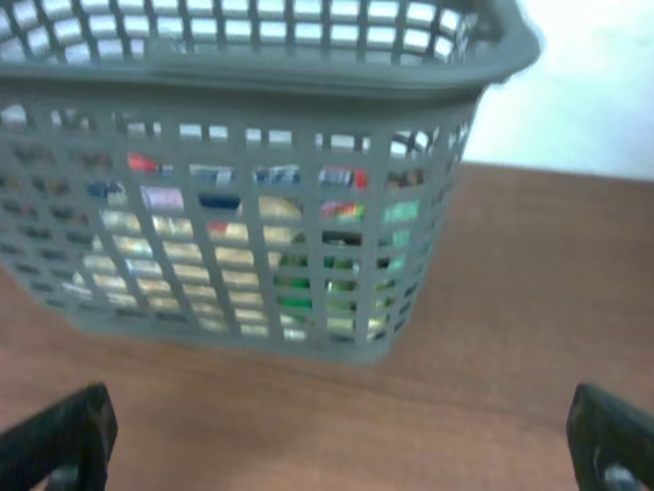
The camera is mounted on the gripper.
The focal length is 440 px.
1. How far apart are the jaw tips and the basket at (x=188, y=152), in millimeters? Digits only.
181
